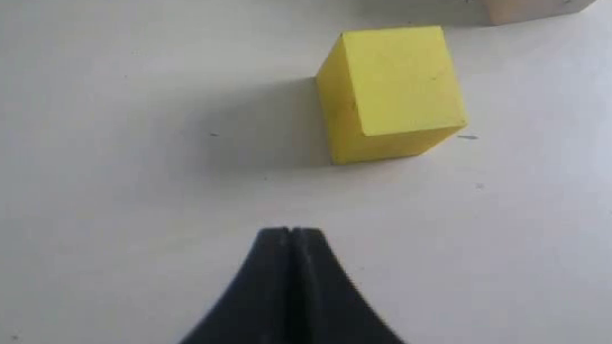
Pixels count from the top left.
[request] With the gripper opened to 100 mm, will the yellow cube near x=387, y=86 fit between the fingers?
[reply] yep
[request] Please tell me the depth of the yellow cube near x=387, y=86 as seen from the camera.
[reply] From where the picture was taken, the yellow cube near x=387, y=86 is about 29.1 cm away.
